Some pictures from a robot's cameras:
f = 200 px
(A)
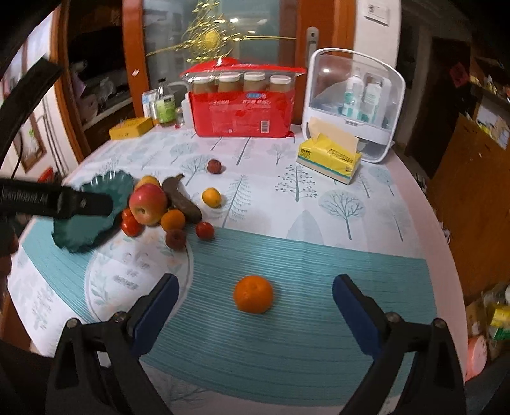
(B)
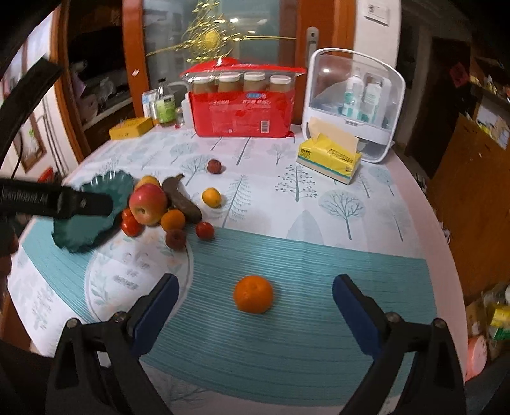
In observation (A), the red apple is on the left.
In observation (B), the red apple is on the left.
